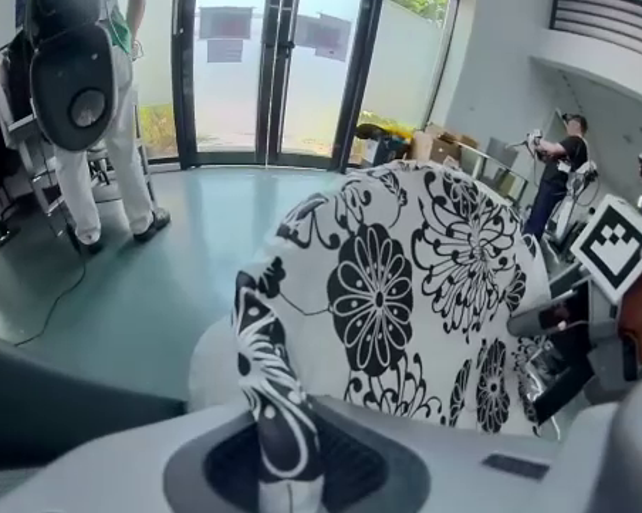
> Tell me which of pixel x=152, y=303 and pixel x=200, y=151 sits nearer to the lens.
pixel x=152, y=303
> From this vantage point, how far off is pixel x=378, y=161? In metres, please. Leave out the unit.
2.04
> Checking: how far is pixel x=260, y=220 from my camera right now? In metres, please. Leave out the unit.
1.23
> For this image, is the camera closer to pixel x=182, y=176 or not, when compared with pixel x=203, y=219? Answer yes or no.
No
> Work out how far pixel x=117, y=364 is from the camera's viewpoint. In metres, please. Leave out the unit.
0.43
